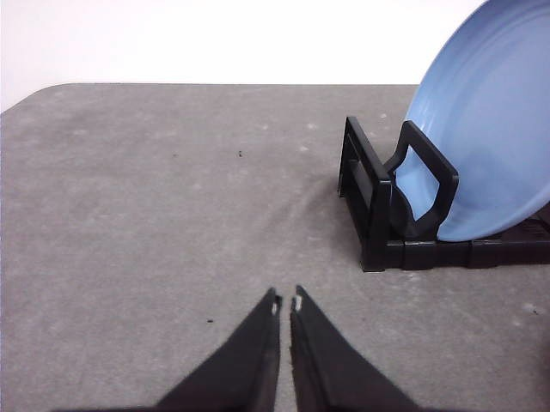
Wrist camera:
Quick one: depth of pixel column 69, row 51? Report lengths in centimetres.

66.8 centimetres.

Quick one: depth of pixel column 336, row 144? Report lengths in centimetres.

49.3 centimetres.

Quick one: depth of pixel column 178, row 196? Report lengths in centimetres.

38.2 centimetres.

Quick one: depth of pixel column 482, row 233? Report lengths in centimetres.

25.5 centimetres.

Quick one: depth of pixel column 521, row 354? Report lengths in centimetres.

23.8 centimetres.

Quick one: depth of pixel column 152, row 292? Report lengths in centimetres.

27.6 centimetres.

